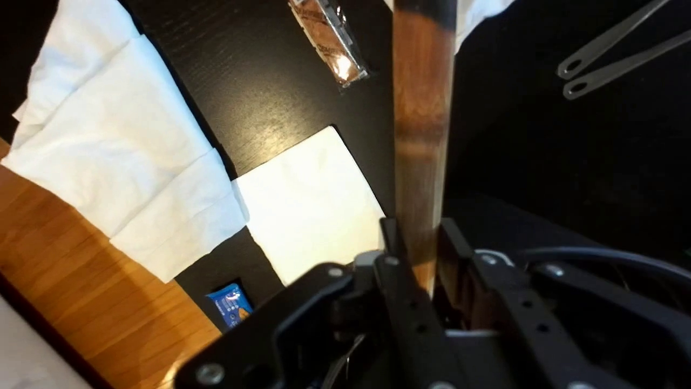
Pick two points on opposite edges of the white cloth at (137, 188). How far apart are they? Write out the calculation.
Actual size: about 29.0 cm
Edge pixels: (39, 53), (192, 264)
Size in pixels = sqrt((192 - 39)^2 + (264 - 53)^2) = 261 px
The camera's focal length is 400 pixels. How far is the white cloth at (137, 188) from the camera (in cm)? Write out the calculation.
Distance from the camera = focal length * actual size / size in pixels = 400 * 29.0 / 261 = 44.4 cm
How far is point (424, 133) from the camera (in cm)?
13.5
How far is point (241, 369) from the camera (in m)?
0.084
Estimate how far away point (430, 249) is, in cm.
16.0
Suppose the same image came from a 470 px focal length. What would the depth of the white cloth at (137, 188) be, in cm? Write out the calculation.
Distance from the camera = focal length * actual size / size in pixels = 470 * 29.0 / 261 = 52.2 cm
